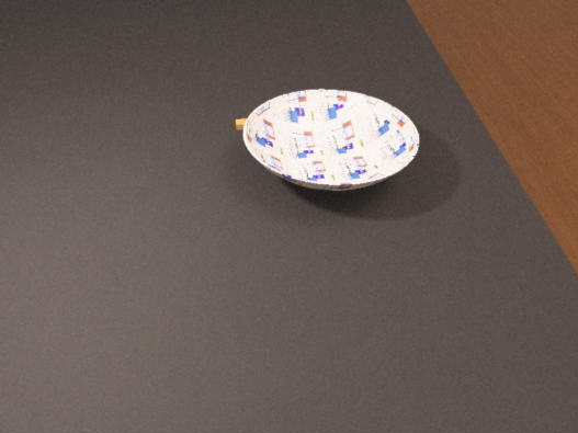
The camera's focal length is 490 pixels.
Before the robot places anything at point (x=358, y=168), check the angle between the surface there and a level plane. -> 1 degree.
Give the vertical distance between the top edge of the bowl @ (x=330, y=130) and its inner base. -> 53 millimetres.
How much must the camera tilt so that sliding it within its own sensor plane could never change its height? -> 48 degrees.
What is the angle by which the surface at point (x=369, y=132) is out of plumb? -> 52 degrees.
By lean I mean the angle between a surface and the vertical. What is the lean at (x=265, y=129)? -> 47 degrees.
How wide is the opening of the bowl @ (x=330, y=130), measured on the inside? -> 218 millimetres.
